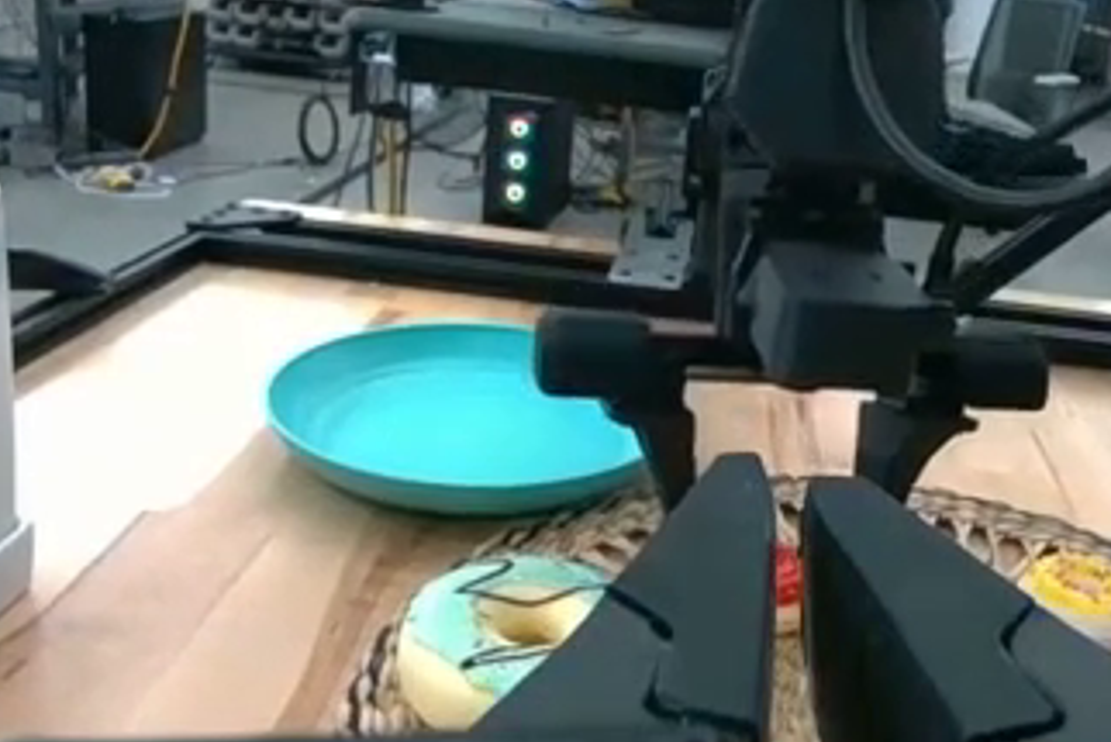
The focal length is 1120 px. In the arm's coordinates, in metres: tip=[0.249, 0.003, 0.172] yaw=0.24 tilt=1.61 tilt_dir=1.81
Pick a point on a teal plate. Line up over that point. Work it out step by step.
Teal plate: at (405, 405)
Going straight down, the gripper lands: below the picture
Offset right in the picture ≈ -0.119 m
Offset up in the picture ≈ 0.341 m
Picture right, in the arm's axes = (cos(yaw), sin(yaw)) = (cos(0.24), sin(0.24)) = (0.971, 0.238)
Picture up, in the arm's axes = (-sin(yaw), cos(yaw)) = (-0.238, 0.971)
Move = offset right × picture right + offset up × picture up = -0.119 × (0.971, 0.238) + 0.341 × (-0.238, 0.971) = (-0.197, 0.303) m
New position = tip + move = (0.249, 0.003) + (-0.197, 0.303) = (0.052, 0.306) m
Distance to move = √((-0.197)² + 0.303²) = 0.361 m
Lined up to begin with (within 0.02 m)? 0.361 ≥ 0.02, so no
